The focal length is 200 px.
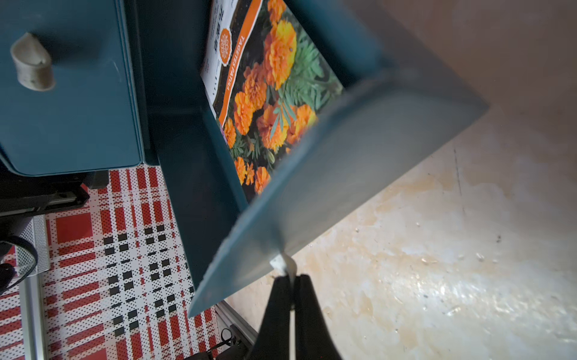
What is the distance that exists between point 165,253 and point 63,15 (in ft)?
2.440

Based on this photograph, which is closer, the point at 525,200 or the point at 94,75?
the point at 525,200

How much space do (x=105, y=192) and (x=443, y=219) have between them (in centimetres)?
85.2

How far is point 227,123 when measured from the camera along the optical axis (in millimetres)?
164

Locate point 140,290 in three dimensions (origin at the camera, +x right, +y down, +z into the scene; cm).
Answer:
(-47.4, 33.6, 64.1)

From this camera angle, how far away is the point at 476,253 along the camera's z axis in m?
0.120

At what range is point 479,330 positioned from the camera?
0.403 feet

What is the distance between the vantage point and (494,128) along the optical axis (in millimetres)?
108

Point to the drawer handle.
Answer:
[282, 263]

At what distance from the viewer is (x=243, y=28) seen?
4.70 inches

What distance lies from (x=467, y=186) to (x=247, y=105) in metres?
0.142

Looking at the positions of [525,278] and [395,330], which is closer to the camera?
[525,278]

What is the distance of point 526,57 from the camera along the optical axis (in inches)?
3.78

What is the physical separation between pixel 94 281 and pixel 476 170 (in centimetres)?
87.2

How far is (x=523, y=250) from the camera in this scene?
0.104 metres

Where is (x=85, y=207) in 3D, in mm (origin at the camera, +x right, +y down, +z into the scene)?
(-615, 84, 606)

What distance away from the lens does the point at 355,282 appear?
0.641 ft

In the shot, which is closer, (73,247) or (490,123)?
(490,123)
